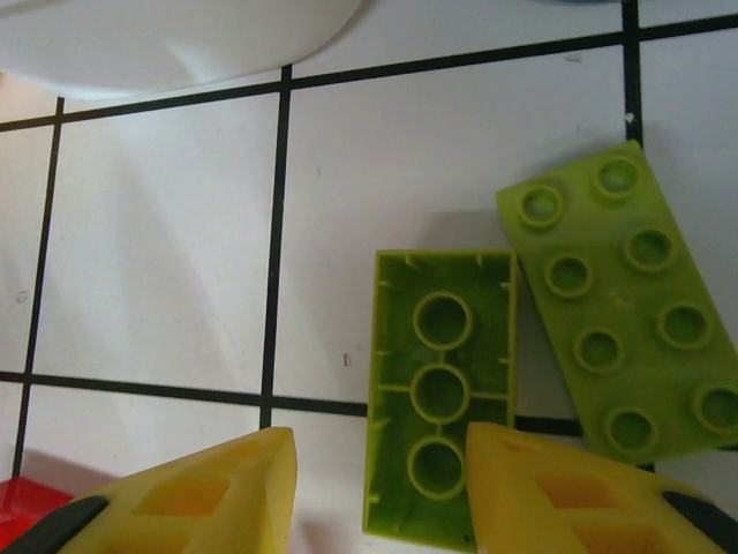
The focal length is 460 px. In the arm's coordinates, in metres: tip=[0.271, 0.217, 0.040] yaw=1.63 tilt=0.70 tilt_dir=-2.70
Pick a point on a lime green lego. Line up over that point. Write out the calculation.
Lime green lego: pixel (644, 349)
Going straight down, the gripper lands at: (393, 440)
Error right in the picture ≈ 0.053 m
Error up in the picture ≈ 0.019 m
Picture right, in the arm's axes = (cos(yaw), sin(yaw)) = (cos(1.63), sin(1.63)) = (-0.059, 0.998)
Picture up, in the arm's axes = (-sin(yaw), cos(yaw)) = (-0.998, -0.059)
Move = error right × picture right + error up × picture up = 0.053 × (-0.059, 0.998) + 0.019 × (-0.998, -0.059) = (-0.022, 0.052) m
New position = tip + move = (0.271, 0.217) + (-0.022, 0.052) = (0.249, 0.269) m
Distance to move = √((-0.022)² + 0.052²) = 0.056 m
Already lined up (within 0.02 m)? 0.056 ≥ 0.02, so no
